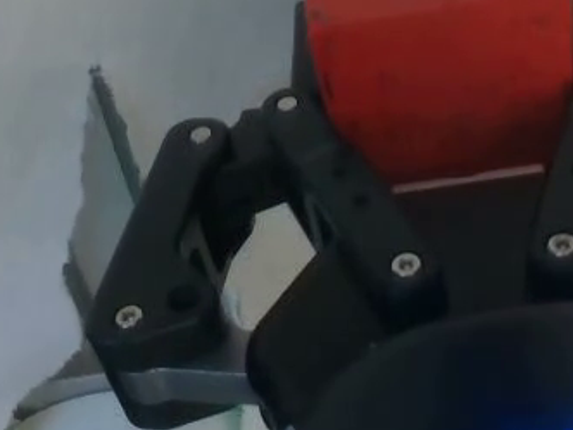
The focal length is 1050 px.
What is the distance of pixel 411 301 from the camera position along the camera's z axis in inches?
5.33

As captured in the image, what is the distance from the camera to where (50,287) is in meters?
0.450

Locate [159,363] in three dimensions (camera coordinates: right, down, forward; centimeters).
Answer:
(-1.8, 2.2, 15.4)

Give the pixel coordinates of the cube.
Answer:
(437,23)

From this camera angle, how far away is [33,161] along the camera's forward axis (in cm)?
41.3

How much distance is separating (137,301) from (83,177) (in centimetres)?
27.1

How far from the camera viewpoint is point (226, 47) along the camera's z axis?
38.0cm

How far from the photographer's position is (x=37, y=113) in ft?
1.302

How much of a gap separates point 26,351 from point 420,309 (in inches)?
14.04

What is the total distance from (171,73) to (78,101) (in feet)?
0.123

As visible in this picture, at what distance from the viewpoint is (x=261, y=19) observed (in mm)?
372

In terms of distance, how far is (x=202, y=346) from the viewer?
155mm

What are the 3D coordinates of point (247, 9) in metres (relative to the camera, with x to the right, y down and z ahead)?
(-0.014, -0.073, 0.369)

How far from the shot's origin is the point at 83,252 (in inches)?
17.96

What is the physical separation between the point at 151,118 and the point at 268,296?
11.1 cm
